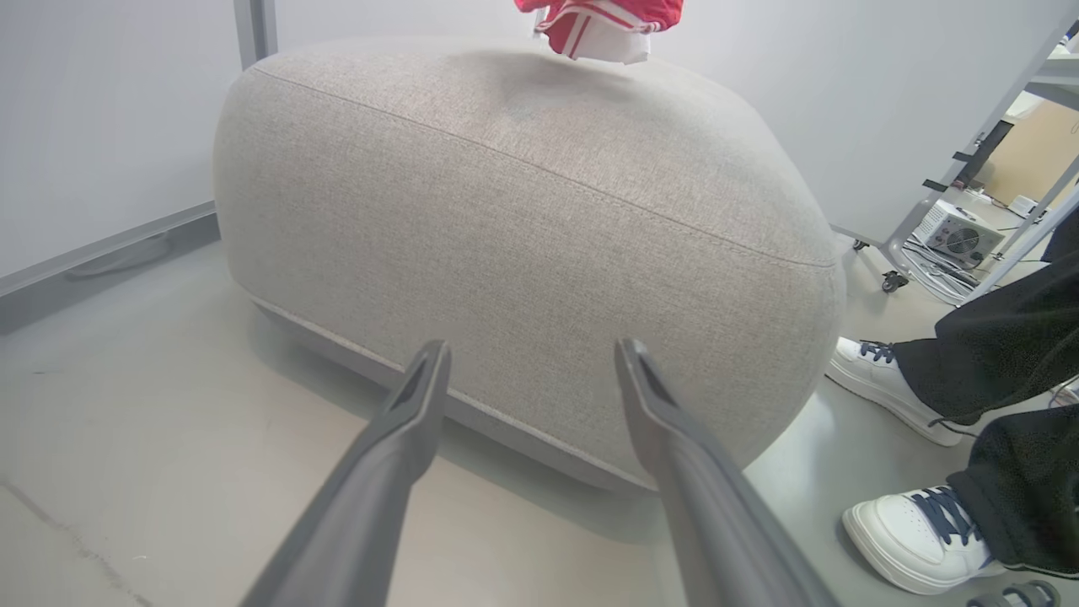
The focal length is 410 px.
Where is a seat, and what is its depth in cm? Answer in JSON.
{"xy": [522, 195], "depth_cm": 28.1}
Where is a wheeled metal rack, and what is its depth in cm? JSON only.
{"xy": [907, 229], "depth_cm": 121.5}
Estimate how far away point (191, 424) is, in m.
0.422
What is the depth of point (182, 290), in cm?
56.4
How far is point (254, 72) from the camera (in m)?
0.336
